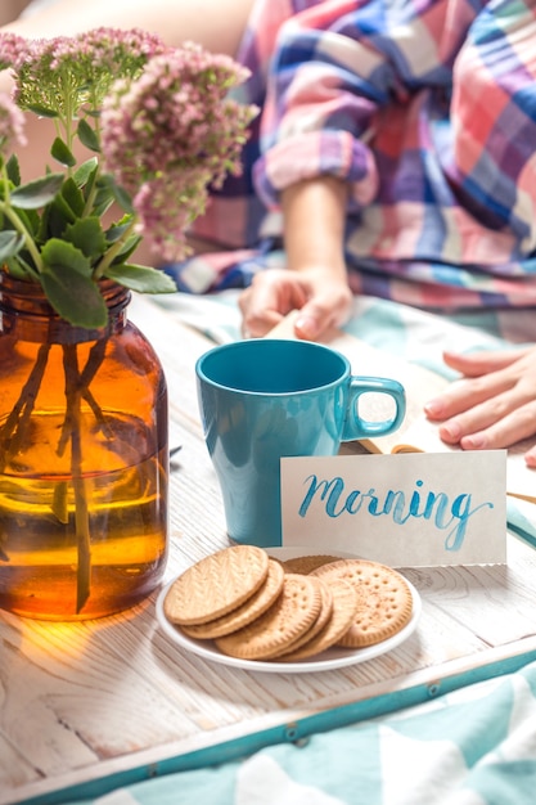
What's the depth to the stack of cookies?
Around 91.8 centimeters
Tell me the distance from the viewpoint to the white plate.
Around 90.3 centimeters
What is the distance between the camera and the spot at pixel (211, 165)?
Around 84.1 centimeters
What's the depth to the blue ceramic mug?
Around 98.4 centimeters
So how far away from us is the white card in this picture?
Around 101.4 centimeters
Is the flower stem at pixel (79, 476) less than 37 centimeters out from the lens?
No
